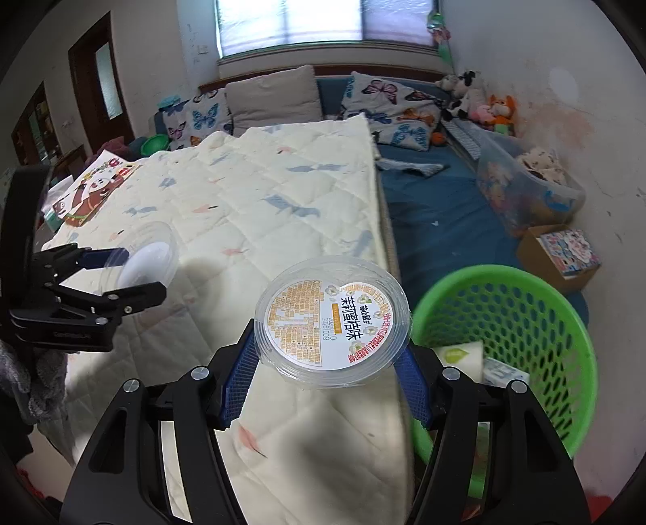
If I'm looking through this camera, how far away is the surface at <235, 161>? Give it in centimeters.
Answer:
41.9 cm
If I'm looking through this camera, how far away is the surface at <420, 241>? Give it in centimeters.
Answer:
68.2 cm
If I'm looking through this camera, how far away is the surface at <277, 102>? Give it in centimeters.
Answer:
126.0 cm
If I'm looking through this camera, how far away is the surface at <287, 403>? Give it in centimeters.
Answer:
14.7 cm
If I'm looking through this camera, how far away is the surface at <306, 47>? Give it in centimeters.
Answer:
156.6 cm
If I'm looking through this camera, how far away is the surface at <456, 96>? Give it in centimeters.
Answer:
111.0 cm
